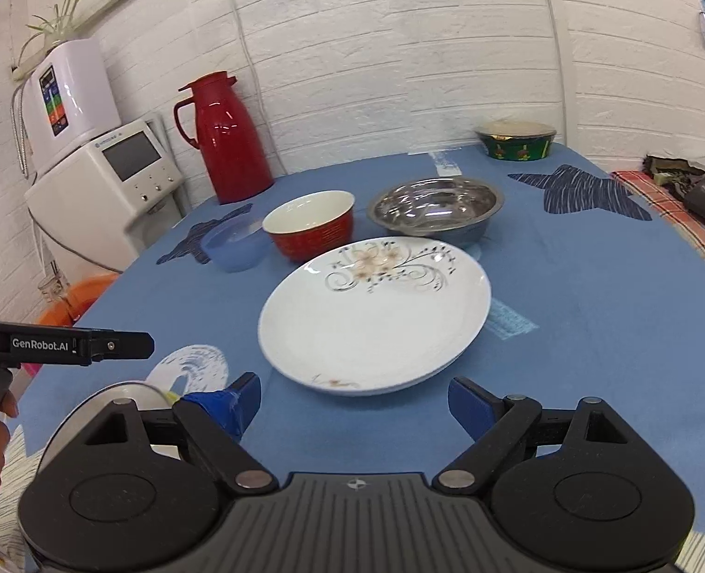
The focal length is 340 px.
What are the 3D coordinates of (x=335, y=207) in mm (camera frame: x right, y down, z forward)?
(-21, -96, 413)

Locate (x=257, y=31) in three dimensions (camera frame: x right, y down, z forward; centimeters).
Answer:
(-21.3, -56.7, 59.6)

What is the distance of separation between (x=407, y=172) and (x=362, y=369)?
453 millimetres

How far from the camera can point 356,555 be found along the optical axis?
0.125ft

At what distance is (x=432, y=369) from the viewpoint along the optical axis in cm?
19.4

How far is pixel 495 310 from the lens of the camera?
264 millimetres

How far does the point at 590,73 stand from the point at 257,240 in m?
0.77

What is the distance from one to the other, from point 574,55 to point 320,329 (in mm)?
769

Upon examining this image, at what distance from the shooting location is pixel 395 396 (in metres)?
0.22

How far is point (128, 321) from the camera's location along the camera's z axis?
1.291 feet

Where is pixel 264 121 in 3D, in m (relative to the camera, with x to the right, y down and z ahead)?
(-0.207, -0.385, 0.726)

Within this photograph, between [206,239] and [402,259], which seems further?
[206,239]

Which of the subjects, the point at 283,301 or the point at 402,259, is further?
the point at 402,259

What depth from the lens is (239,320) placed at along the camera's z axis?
1.100 feet

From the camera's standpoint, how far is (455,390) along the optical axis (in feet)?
0.41

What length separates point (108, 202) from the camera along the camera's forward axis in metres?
0.63

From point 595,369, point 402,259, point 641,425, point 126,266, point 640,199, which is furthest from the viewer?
point 126,266

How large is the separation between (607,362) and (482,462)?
0.657 feet

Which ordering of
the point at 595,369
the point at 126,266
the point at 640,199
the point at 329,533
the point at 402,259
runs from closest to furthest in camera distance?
the point at 329,533 < the point at 595,369 < the point at 402,259 < the point at 640,199 < the point at 126,266

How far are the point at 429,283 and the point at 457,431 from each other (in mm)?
142

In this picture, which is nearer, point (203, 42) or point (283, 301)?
point (283, 301)

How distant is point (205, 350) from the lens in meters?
0.31

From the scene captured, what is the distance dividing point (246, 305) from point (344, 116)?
0.53 m
